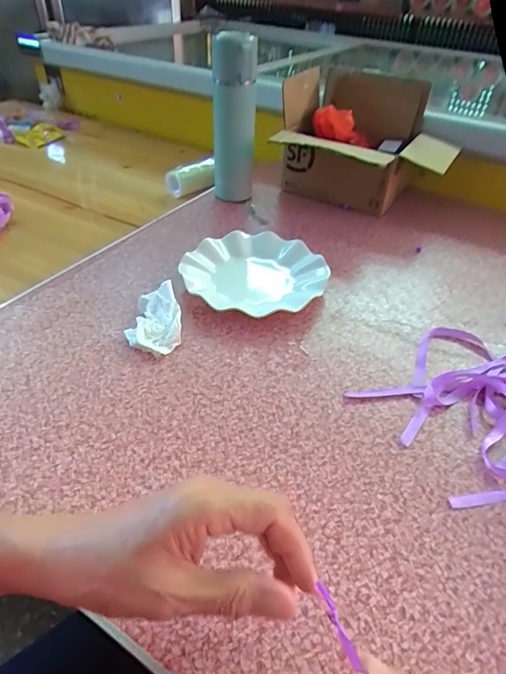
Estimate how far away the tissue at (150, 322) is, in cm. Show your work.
Edges: (165, 280), (165, 355)
Real span ≈ 8.6 cm
Apparent span = 355 - 280 = 75 px
Focal length ≈ 430 px
Distance from the camera = focal length * real span / apparent span = 430 * 8.6 / 75 = 49.3 cm
